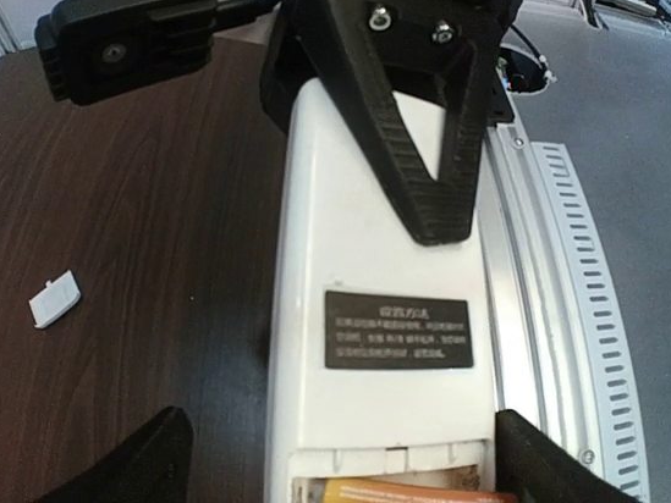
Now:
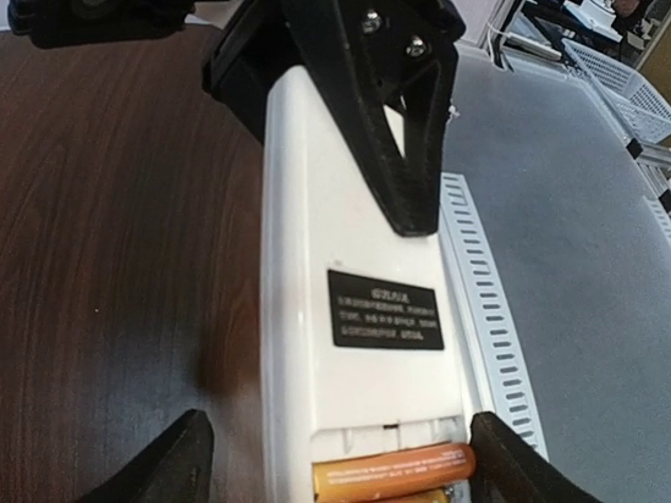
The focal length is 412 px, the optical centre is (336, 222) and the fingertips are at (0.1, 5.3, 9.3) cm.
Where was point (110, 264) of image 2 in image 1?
[205, 250]
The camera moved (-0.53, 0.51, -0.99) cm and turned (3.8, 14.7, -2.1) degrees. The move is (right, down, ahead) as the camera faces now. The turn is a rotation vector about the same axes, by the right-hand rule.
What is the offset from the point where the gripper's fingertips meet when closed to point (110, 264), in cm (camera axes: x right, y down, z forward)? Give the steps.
In image 1: (205, 250)
Lens distortion: too large to triangulate
Depth ≈ 27.9 cm
Right of the camera ≈ -17.0 cm
Down from the camera ≈ 3.2 cm
From the fingertips = (right, down, depth) - fingertips = (-17.0, 3.2, 27.9) - (0.1, 5.3, 9.3) = (-17.1, -2.1, 18.6) cm
Would closing now pinch that exact spot? no
